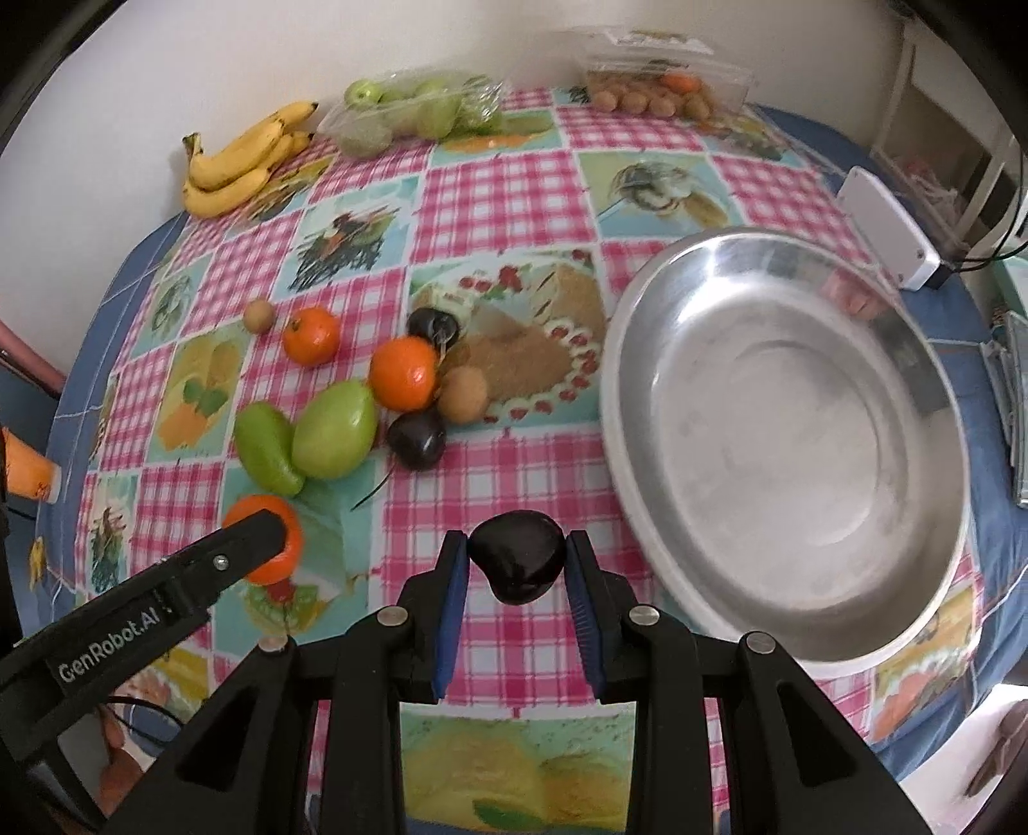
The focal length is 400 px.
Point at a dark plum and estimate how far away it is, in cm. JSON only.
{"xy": [518, 562], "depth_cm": 11.0}
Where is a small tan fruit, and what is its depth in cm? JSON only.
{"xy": [259, 315], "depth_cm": 22.7}
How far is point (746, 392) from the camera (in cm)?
17.8
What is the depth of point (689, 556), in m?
0.15
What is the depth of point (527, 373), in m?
0.20
